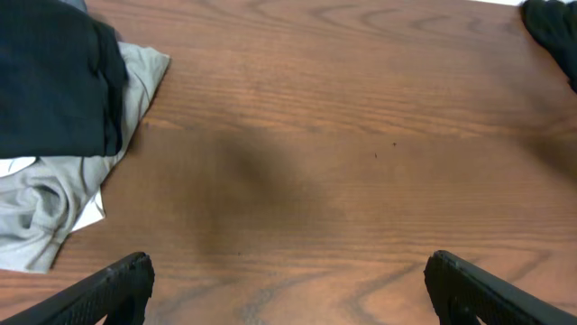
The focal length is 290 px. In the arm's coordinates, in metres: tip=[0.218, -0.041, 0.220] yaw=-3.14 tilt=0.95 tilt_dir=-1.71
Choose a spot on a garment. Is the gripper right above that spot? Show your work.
Garment: at (47, 192)
Spot straight below the gripper: (243, 299)
Gap right in the image ≈ -0.185 m
Gap up in the image ≈ 0.080 m
Image right, in the arm's axes = (cos(yaw), sin(yaw)) = (cos(-3.14), sin(-3.14)) = (-1.000, -0.002)
Image up, in the arm's axes = (-sin(yaw), cos(yaw)) = (0.002, -1.000)
Move = gap right × image right + gap up × image up = -0.185 × (-1.000, -0.002) + 0.080 × (0.002, -1.000) = (0.185, -0.080) m
Target = tip + move = (0.218, -0.041) + (0.185, -0.080) = (0.403, -0.121) m
Length of the move = √(0.185² + (-0.080)²) = 0.202 m
Lined up (within 0.02 m)? 0.202 ≥ 0.02, so no
